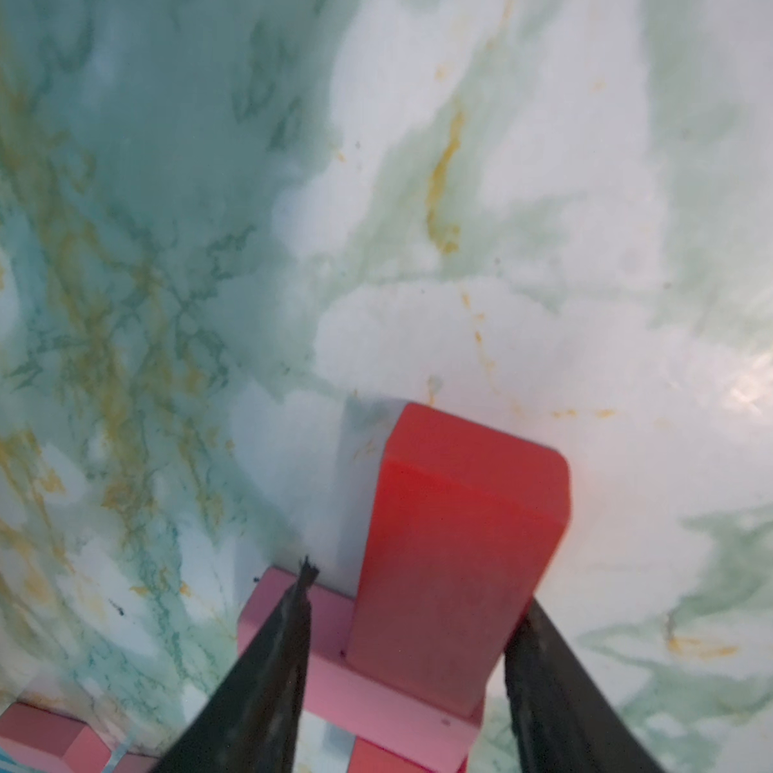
the red block at (475, 489) left/right of gripper: right
EE-frame vertical error the red block at (475, 489): 42 mm up
the pale pink block at (431, 736) alignment move from the tool axis: 7 mm right / 27 mm down
